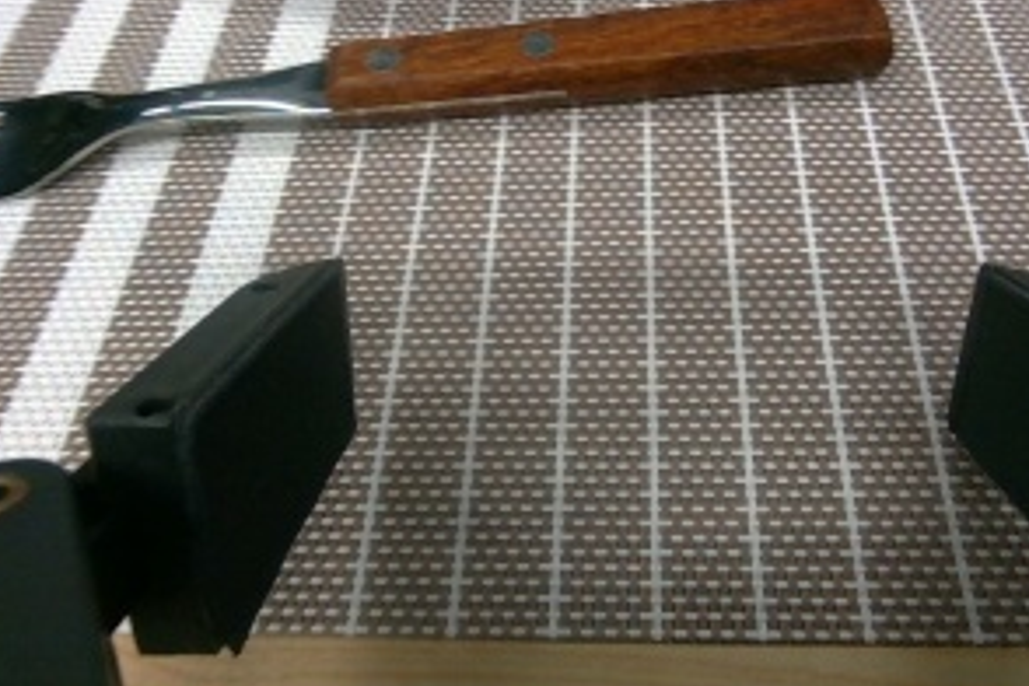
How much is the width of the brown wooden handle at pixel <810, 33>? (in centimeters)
1.5 centimeters
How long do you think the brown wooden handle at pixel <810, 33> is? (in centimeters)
9.6 centimeters
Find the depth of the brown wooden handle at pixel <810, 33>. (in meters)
0.128 meters
